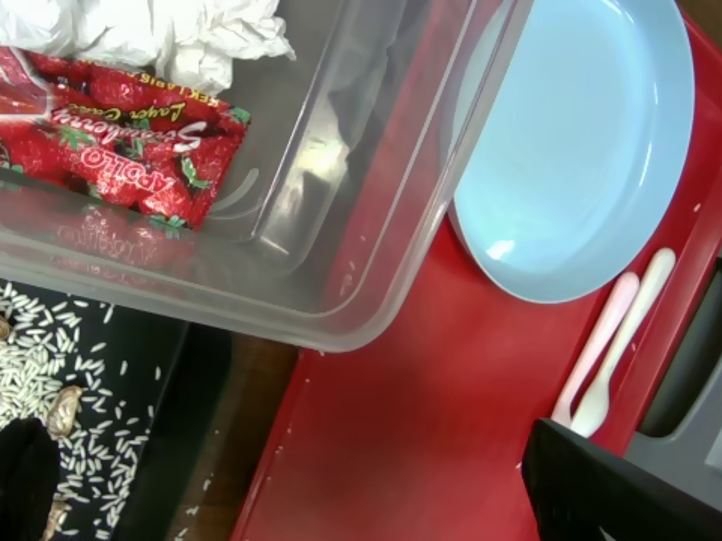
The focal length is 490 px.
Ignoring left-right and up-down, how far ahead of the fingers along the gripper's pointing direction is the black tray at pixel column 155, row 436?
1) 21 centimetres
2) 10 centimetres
2
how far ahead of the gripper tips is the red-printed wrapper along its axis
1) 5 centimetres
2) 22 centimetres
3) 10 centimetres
3
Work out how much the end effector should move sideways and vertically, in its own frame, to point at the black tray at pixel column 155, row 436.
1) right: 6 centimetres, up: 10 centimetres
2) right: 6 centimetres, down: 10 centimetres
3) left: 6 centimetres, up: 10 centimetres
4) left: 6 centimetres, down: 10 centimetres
4
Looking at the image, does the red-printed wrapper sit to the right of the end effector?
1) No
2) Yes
1
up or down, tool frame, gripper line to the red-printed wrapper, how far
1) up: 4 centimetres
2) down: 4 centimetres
1
